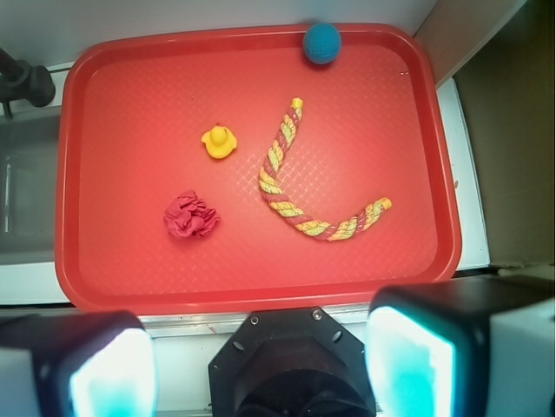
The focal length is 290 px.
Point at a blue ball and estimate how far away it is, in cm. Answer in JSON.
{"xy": [321, 41], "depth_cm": 29.4}
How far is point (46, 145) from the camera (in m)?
0.30
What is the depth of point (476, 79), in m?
0.28
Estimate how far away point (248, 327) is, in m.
0.26
